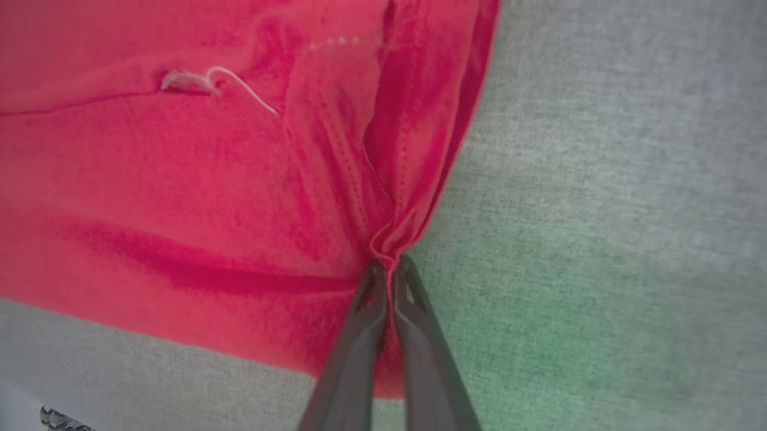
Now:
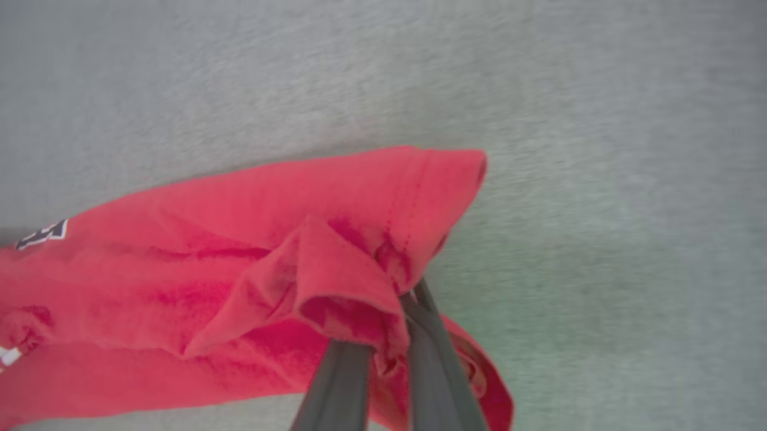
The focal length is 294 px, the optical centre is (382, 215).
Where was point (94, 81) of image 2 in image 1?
out of view
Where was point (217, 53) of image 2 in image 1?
out of view
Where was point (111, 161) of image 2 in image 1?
out of view
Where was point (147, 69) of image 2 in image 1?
out of view
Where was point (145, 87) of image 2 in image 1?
out of view
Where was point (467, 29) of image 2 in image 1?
out of view
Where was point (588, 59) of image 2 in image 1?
out of view
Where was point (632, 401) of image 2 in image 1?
out of view
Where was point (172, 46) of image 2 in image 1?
out of view
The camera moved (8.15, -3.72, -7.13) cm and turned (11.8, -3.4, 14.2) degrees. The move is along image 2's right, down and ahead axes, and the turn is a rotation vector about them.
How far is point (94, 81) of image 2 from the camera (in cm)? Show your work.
Match in image 1: out of view, so can't triangulate
Depth ≈ 21.5 cm
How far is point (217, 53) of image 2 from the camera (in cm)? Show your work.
Match in image 1: out of view, so can't triangulate
Depth ≈ 18.3 cm
